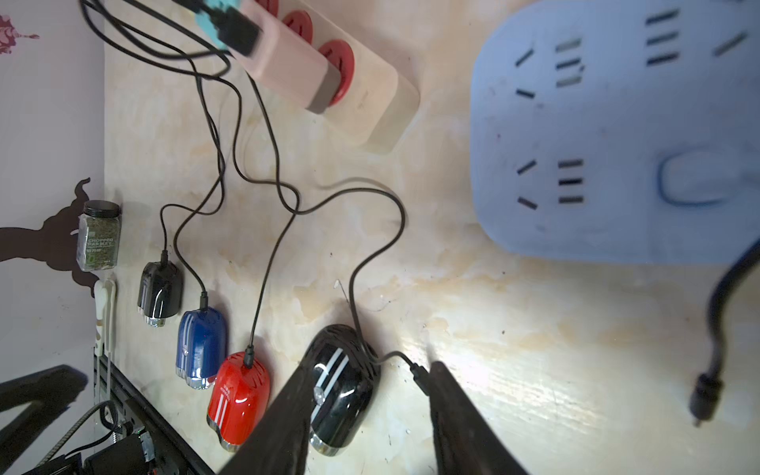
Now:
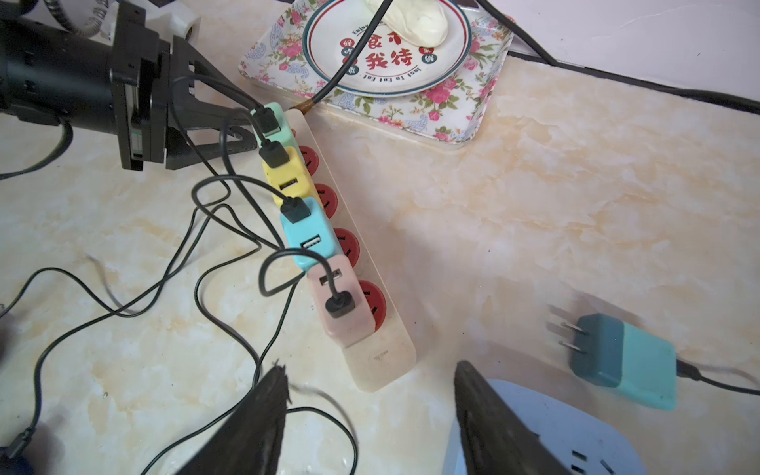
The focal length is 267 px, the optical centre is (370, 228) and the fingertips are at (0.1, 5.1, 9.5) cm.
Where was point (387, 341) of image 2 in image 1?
[365, 82]
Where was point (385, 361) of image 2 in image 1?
[369, 102]
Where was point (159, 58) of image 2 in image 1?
out of view
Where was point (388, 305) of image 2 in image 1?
[354, 48]
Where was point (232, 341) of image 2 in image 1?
[274, 187]
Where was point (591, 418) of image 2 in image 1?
out of view
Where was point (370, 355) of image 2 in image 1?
[353, 109]
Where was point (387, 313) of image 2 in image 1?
[355, 57]
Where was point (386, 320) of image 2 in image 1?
[356, 64]
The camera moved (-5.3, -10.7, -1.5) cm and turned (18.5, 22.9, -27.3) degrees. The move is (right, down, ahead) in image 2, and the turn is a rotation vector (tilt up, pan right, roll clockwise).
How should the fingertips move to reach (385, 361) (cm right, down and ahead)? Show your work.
In image 1: (369, 102)
Lens distortion: small, but non-square pixels can throw off triangulation
Depth ~ 17.6 cm
Right of the camera ~ 1.0 cm
Down from the camera ~ 8.2 cm
From the fingertips = (right, down, depth) - fingertips = (1.0, 8.2, 17.6) - (0.1, 5.1, 9.5) = (0.9, 3.1, 8.1) cm
If I closed now, would that point be between the fingertips? no
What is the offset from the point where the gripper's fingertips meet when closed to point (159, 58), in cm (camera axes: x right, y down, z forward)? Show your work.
In image 1: out of view, so can't triangulate
Depth ~ 18.7 cm
Right of the camera ~ -14.9 cm
Down from the camera ~ -11.2 cm
From the fingertips = (right, down, depth) - fingertips = (-14.9, -11.2, 18.7) - (0.1, 5.1, 9.5) = (-15.0, -16.3, 9.2) cm
If I closed now, would that point be between the fingertips? no
